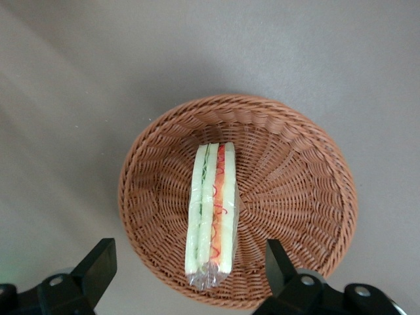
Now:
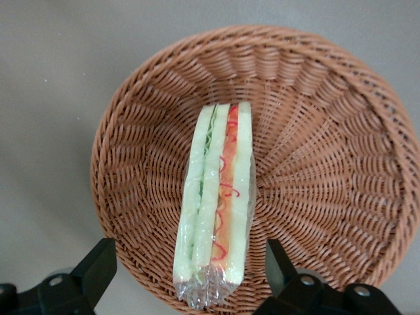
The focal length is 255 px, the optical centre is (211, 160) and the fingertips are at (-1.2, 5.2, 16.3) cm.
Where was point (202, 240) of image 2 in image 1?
[203, 245]
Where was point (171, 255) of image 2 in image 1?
[180, 255]
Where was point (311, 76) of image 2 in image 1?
[274, 124]
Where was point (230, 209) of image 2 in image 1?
[221, 223]
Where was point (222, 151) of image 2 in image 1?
[214, 181]
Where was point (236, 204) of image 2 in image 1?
[225, 219]
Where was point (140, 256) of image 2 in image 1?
[157, 257]
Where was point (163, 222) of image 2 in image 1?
[172, 230]
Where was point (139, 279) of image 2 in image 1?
[157, 275]
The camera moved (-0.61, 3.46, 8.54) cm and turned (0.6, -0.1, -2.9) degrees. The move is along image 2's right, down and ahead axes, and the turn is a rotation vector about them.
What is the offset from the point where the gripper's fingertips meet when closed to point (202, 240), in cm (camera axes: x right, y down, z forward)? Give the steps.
Match in image 1: (203, 245)
Lens distortion: small
Corrected for the turn = (203, 245) rotated by (-0.6, 0.1, 2.9) degrees = (199, 247)
Parallax in y = 247 - 240 = 7 px, too small to triangulate
Depth by eye ~ 17.4 cm
Right of the camera = (x - centre x) * depth / focal length = (202 - 211) * 17.4 / 255 = -0.6 cm
Down from the camera = (y - centre y) * depth / focal length = (240 - 160) * 17.4 / 255 = 5.5 cm
From the fingertips = (right, down, depth) - fingertips = (-0.6, 5.5, 17.4) - (-1.2, 5.2, 16.3) = (0.6, 0.3, 1.1) cm
Would the fingertips close on that exact spot? maybe
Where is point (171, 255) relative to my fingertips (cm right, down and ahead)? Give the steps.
Match in image 1: (180, 255)
Lens distortion: small
Corrected for the turn = (180, 255) rotated by (-0.6, 0.1, 2.9) degrees = (175, 256)
Parallax in x = 175 - 171 = 4 px, too small to triangulate
Depth by eye ~ 29.6 cm
Right of the camera = (x - centre x) * depth / focal length = (171 - 211) * 29.6 / 255 = -4.6 cm
Down from the camera = (y - centre y) * depth / focal length = (255 - 160) * 29.6 / 255 = 11.0 cm
From the fingertips = (right, down, depth) - fingertips = (-4.6, 11.0, 29.6) - (-1.2, 5.2, 16.3) = (-3.4, 5.8, 13.3) cm
Would the fingertips close on that exact spot? no
